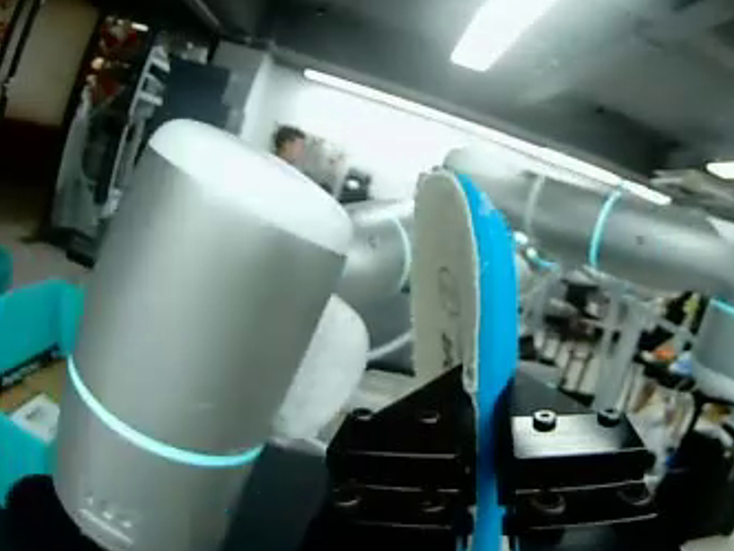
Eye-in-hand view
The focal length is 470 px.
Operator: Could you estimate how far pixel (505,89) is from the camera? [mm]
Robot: 4142 mm.
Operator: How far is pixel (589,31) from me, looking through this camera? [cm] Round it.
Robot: 262 cm.
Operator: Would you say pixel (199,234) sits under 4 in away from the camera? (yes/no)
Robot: No.
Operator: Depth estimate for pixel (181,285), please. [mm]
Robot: 169 mm.
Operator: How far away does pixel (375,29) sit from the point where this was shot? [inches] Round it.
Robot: 159 in.
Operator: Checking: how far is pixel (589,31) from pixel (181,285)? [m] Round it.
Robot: 3.35 m.
